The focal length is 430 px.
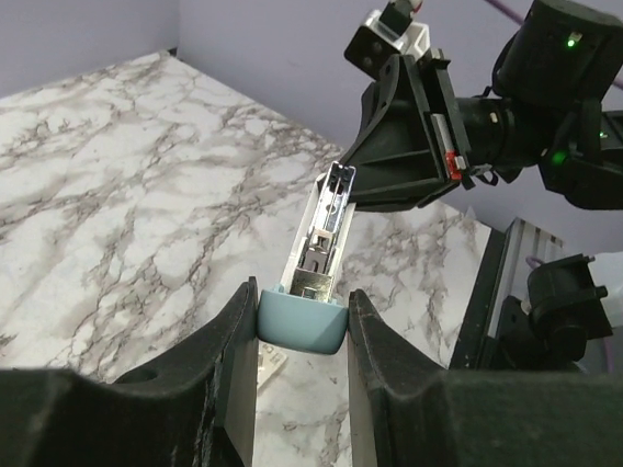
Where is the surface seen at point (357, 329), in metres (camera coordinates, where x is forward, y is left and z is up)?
(0.111, -0.012, -0.025)

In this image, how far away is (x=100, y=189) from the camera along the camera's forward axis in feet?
1.794

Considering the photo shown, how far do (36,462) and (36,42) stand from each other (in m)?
0.767

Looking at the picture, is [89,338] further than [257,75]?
No

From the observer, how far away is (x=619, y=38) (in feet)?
0.875

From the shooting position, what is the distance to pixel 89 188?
0.543 m

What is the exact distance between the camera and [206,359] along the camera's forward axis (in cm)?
8.3

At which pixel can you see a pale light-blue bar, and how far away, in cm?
(302, 322), 10.9 cm

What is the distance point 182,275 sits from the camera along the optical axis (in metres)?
0.486

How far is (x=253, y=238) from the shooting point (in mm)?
557

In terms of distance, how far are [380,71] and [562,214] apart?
1.796ft

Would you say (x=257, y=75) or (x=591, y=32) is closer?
(x=591, y=32)

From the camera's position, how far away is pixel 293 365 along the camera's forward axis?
86 millimetres

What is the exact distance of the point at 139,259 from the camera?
1.598 ft

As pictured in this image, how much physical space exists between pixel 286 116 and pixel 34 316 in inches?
23.12

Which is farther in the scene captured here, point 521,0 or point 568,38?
point 521,0

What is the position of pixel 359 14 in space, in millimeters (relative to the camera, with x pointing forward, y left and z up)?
(699, -78, 354)

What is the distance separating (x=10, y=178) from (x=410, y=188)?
19.30 inches
